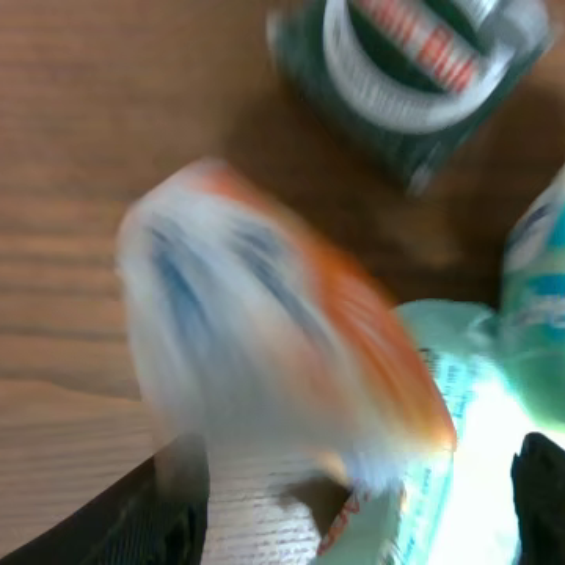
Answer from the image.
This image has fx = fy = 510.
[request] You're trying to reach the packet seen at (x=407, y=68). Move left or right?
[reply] The answer is right.
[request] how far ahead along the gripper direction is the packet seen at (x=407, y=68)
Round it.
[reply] Around 3 in forward.
